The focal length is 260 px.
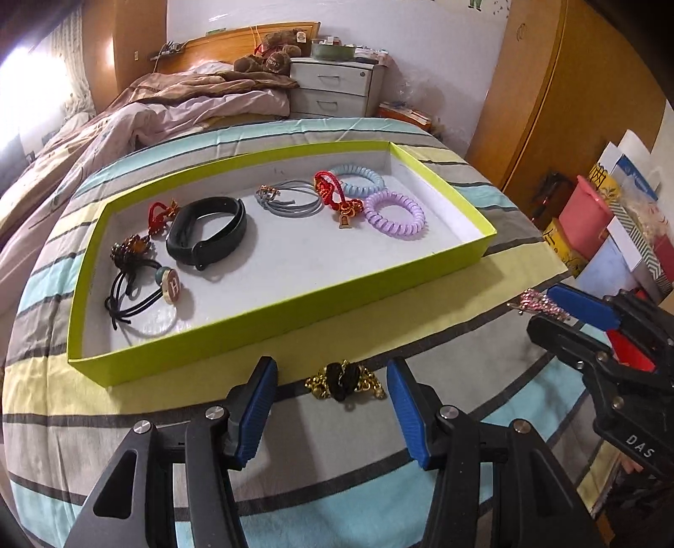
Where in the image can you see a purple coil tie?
(394, 214)

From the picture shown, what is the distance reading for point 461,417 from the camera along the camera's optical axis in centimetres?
7.2

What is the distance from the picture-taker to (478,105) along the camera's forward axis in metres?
1.056

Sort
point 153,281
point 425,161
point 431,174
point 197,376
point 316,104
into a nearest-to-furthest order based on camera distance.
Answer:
point 197,376
point 153,281
point 431,174
point 425,161
point 316,104

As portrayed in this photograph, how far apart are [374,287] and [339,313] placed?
0.080ft

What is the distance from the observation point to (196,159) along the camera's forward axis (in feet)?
0.808

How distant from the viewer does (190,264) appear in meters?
0.146

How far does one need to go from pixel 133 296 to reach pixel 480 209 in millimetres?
314

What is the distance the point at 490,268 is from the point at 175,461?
9.06 inches

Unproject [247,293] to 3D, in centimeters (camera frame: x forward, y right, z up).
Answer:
(14.5, -5.1, 0.1)

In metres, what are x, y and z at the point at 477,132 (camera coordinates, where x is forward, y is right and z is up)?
(1.113, 0.834, 0.945)

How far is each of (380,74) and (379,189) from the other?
4.368 feet

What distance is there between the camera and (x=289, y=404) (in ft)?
0.376

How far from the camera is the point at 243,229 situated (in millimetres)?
165

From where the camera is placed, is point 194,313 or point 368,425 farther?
point 194,313

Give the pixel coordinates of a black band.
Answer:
(207, 238)

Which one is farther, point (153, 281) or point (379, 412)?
point (153, 281)

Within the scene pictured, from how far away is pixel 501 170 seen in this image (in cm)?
73.5

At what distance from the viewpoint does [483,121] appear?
1.019 m

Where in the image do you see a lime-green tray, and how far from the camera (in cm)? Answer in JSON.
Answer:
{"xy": [261, 312], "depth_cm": 10.7}
